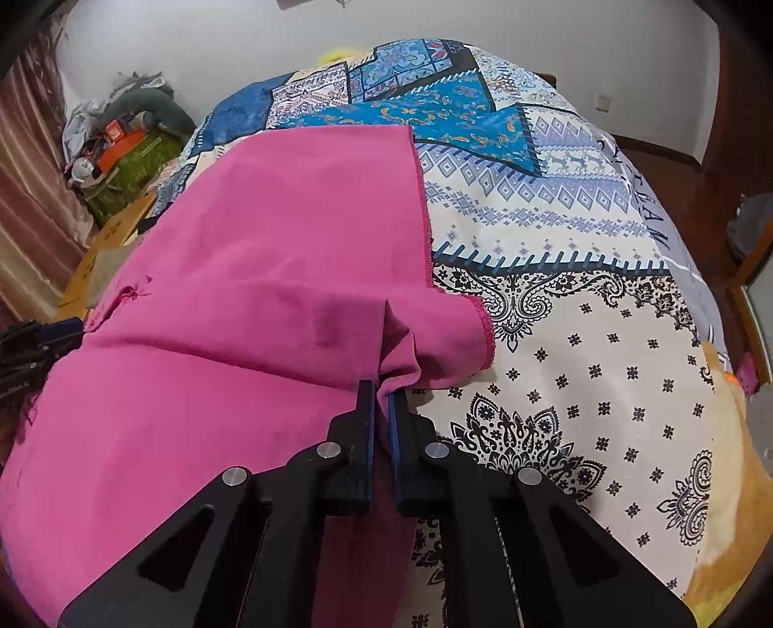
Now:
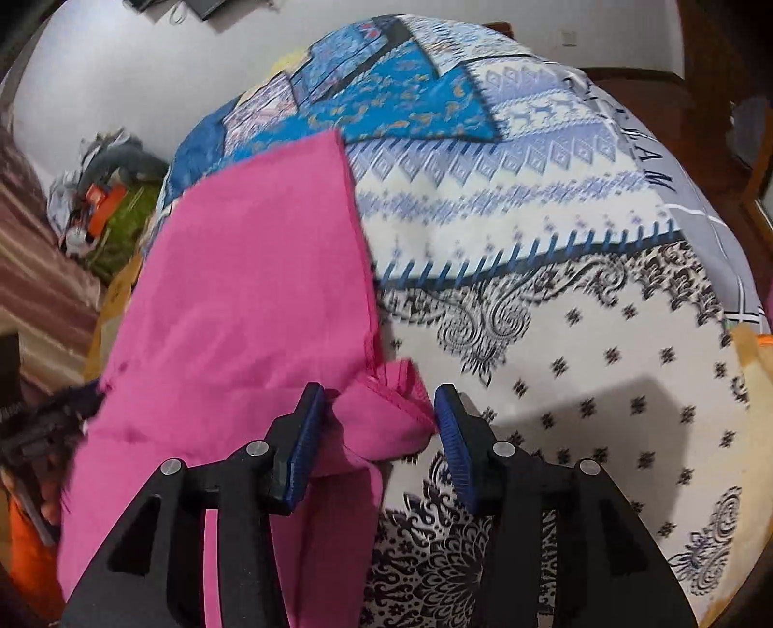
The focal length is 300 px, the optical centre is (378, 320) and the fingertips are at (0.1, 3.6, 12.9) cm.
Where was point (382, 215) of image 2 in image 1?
[444, 204]
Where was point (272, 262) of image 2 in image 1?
[343, 216]
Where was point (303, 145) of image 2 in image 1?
[378, 130]
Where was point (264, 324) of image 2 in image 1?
[325, 264]
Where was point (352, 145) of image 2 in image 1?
[421, 143]
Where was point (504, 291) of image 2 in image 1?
[532, 283]
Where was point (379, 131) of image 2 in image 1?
[444, 139]
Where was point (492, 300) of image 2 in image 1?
[522, 289]
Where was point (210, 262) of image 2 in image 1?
[273, 204]
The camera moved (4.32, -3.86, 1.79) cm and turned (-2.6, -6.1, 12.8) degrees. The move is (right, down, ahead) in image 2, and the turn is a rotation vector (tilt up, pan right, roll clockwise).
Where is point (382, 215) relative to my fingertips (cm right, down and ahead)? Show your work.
In image 1: (444, 204)
Lens distortion: small
Without the rotation = (444, 204) rotated by (2.6, 6.1, -12.8) degrees = (449, 169)
Disparity in x = 449 - 382 = 67 px
Pixels from centre = 449 - 378 = 71 px
Depth = (focal length · move right - pixels from centre · move ahead) / disparity = (300 · 4.32 - 71 · 1.79) / 67 = (1296 - 127.09) / 67 = 1168.91 / 67 = 17.4 cm
Right of the camera ≈ 0.3 cm
Down from the camera ≈ -6.4 cm
Offset = (right, down, depth) - fingertips = (0.3, -6.4, 17.4) - (0.1, 3.6, 12.9) = (0.2, -10.0, 4.5) cm
Would closing now pinch that exact spot? no
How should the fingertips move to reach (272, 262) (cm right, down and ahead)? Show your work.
In image 1: (343, 216)
Lens distortion: small
Without the rotation = (343, 216) rotated by (2.6, 6.1, -12.8) degrees = (351, 209)
Disparity in x = 351 - 272 = 79 px
Pixels from centre = 351 - 378 = -27 px
Depth = (focal length · move right - pixels from centre · move ahead) / disparity = (300 · 4.32 - (-27) · 1.79) / 79 = (1296 - (-48.33)) / 79 = 1344.33 / 79 = 17.0 cm
Right of the camera ≈ -6.4 cm
Down from the camera ≈ -3.5 cm
Offset = (right, down, depth) - fingertips = (-6.4, -3.5, 17.0) - (0.1, 3.6, 12.9) = (-6.5, -7.1, 4.1) cm
Would closing now pinch that exact spot? no
